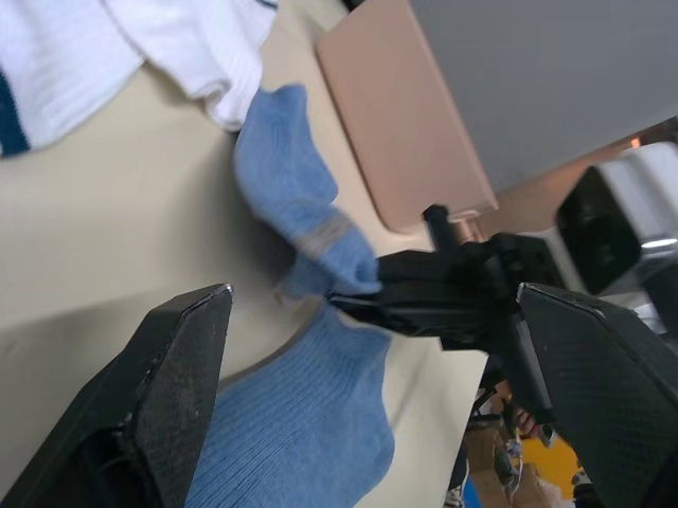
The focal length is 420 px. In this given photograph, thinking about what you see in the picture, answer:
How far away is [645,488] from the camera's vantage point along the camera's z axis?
0.061 meters

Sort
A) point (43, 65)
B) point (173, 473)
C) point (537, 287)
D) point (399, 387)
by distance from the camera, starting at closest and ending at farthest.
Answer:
point (173, 473) → point (537, 287) → point (43, 65) → point (399, 387)

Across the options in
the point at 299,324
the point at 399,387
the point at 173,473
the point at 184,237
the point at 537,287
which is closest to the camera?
the point at 173,473

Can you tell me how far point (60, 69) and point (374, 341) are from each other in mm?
192

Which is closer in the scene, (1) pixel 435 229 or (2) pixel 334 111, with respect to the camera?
(1) pixel 435 229

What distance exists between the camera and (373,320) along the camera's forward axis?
16.9cm

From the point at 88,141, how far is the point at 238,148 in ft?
0.222

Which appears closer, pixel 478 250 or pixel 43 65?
pixel 43 65

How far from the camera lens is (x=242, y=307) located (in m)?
0.173

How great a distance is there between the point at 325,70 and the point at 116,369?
39.7cm

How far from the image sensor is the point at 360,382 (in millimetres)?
220

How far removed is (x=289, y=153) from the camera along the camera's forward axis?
9.24 inches

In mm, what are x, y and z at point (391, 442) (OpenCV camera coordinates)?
(29, 105, 230)

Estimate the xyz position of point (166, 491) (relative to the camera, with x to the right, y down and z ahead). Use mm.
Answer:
(-26, 36, 63)

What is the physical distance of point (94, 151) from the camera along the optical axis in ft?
0.456

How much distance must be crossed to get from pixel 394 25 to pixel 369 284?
307 millimetres

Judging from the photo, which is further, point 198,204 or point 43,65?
point 198,204

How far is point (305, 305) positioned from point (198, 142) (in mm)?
93

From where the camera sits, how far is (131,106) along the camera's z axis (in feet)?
0.531

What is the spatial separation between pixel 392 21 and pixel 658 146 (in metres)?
0.294

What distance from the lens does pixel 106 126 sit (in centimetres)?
14.7

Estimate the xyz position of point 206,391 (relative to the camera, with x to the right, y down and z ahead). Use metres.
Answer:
(-0.026, 0.027, 0.081)

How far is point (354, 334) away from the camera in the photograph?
23.4 cm
